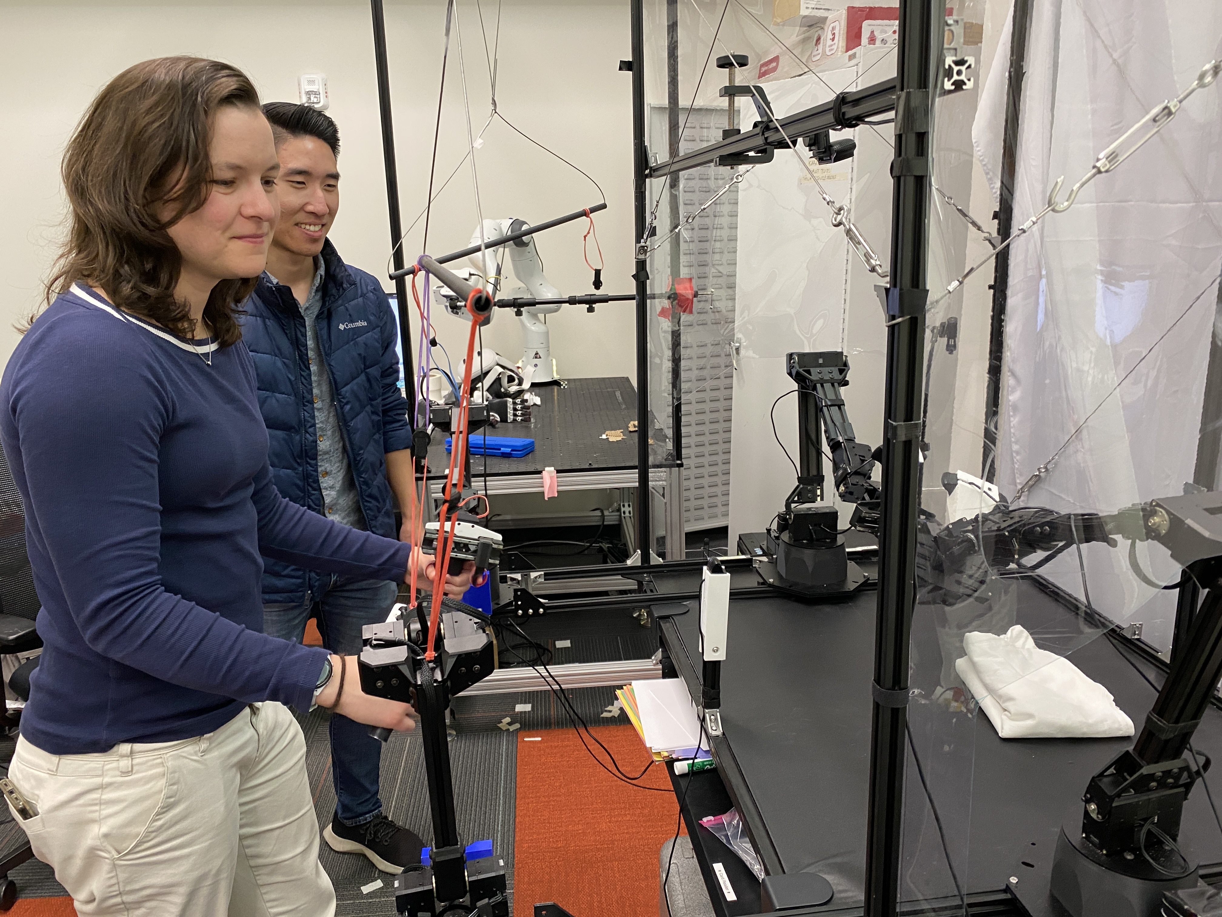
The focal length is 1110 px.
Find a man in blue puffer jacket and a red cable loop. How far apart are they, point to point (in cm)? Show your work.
Man in blue puffer jacket: at (328, 444), depth ~ 255.4 cm
Red cable loop: at (450, 478), depth ~ 165.2 cm
Gap across the image ~ 41.6 cm
Depth gap = 255.4 - 165.2 = 90.2 cm
Total distance = sqrt(gap across the image**2 + depth gap**2) = sqrt(41.6**2 + 90.2**2) = 99.3 cm
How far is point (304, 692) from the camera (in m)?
1.76
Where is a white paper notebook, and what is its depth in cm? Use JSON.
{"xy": [667, 714], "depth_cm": 222.8}
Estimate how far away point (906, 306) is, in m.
1.53
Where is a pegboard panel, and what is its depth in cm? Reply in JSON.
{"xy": [705, 324], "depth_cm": 359.1}
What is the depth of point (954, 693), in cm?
170.0
